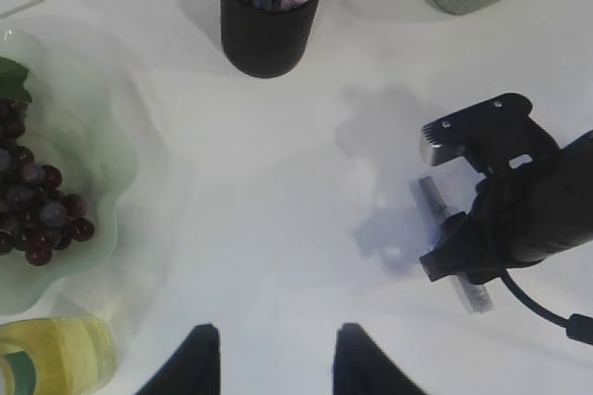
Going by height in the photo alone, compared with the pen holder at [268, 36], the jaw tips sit lower.
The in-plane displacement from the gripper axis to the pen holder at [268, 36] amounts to 0.5 cm to the left and 7.1 cm up.
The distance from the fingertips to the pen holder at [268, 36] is 33.3 cm.
